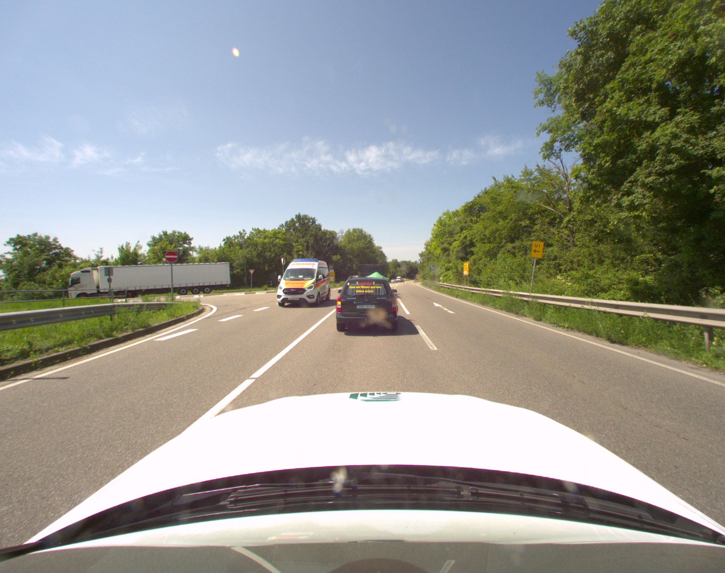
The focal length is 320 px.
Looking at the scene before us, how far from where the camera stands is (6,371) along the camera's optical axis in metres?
5.16

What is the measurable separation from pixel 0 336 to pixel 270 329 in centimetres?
529

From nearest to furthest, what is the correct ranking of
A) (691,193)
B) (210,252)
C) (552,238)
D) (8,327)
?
(8,327) < (691,193) < (552,238) < (210,252)

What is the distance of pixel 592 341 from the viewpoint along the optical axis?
686cm

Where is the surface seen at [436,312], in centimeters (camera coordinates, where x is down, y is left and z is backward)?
(100, -294, -1262)

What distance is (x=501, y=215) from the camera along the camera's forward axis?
80.1 feet

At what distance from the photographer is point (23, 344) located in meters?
6.43

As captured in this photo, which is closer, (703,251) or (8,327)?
(8,327)

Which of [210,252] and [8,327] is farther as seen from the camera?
[210,252]

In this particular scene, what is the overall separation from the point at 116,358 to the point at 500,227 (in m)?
21.5

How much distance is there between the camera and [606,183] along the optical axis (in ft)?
29.8

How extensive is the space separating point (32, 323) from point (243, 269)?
48.3m

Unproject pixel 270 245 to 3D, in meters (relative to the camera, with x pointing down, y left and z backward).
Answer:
(-7.28, 16.30, -56.30)

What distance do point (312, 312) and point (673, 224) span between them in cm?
1230

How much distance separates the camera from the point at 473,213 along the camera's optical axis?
1332 inches

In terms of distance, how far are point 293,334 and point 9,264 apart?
5747 cm

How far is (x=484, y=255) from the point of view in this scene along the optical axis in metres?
23.6

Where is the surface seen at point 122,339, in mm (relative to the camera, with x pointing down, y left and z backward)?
(1227, 5704, -7762)

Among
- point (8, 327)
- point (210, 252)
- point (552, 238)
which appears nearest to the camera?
point (8, 327)

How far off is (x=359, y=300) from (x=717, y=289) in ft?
27.3

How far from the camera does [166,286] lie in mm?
39478

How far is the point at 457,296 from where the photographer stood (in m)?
20.7

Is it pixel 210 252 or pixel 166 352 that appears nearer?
pixel 166 352
